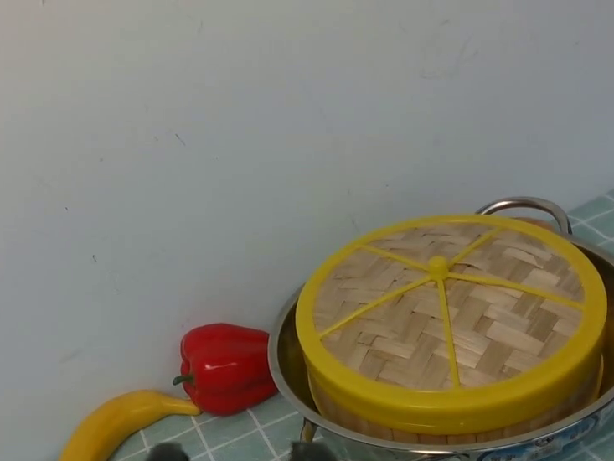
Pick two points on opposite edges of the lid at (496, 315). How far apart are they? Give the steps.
True size ≈ 21.0 cm
Opposite edges: (300, 340), (605, 302)
Apparent size = √((605 − 300)² + (340 − 302)²) = 307 px
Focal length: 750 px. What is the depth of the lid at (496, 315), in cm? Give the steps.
Depth = focal length × true size / apparent size = 750 × 21.0 / 307 = 51.3 cm
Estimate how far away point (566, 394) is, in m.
0.491
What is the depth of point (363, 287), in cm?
57.1
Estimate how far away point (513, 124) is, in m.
0.701
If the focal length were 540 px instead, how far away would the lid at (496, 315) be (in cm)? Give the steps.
Depth = focal length × true size / apparent size = 540 × 21.0 / 307 = 36.9 cm
